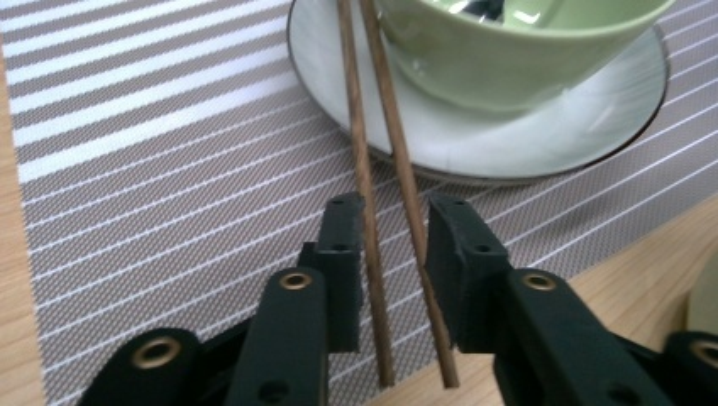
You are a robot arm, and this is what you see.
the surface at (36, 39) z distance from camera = 21 centimetres
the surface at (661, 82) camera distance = 16 centimetres
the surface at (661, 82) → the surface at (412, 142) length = 11 centimetres
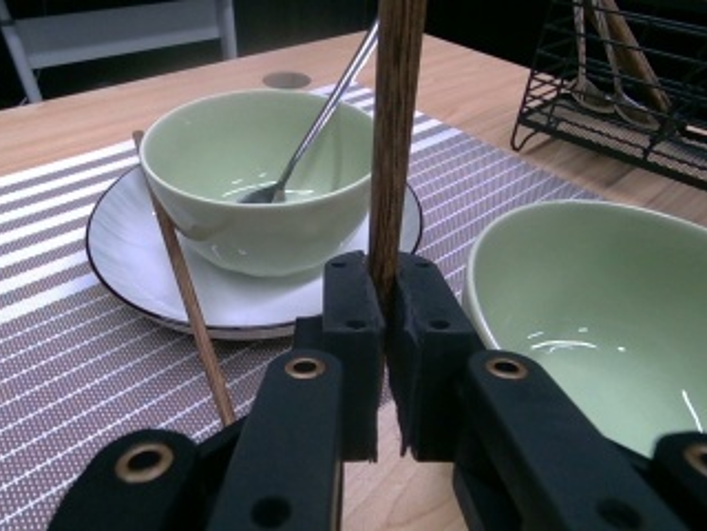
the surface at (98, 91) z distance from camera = 45 centimetres
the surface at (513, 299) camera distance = 19 centimetres
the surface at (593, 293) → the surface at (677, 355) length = 4 centimetres
